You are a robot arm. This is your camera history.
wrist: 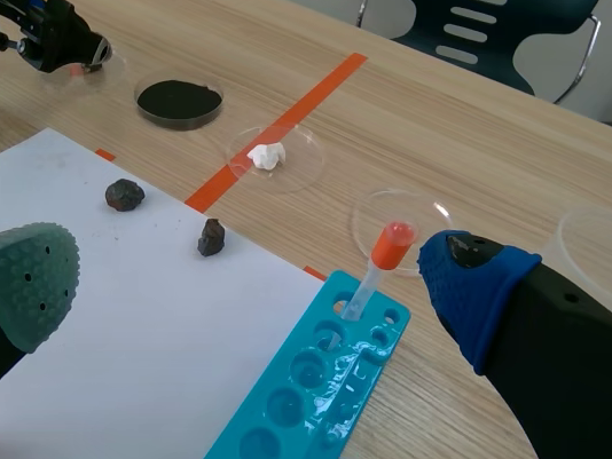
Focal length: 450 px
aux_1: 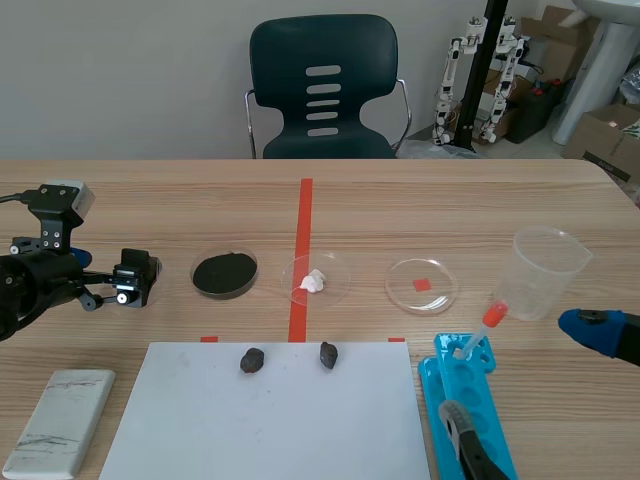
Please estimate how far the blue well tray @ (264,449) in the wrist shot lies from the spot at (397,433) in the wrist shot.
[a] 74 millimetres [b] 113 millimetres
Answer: [b]
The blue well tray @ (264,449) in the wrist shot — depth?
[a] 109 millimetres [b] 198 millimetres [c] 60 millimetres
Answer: [b]
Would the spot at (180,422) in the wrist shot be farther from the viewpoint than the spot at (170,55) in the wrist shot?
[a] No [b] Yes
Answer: [a]
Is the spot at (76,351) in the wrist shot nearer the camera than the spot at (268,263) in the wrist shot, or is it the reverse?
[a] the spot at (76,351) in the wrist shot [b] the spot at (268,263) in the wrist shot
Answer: [a]
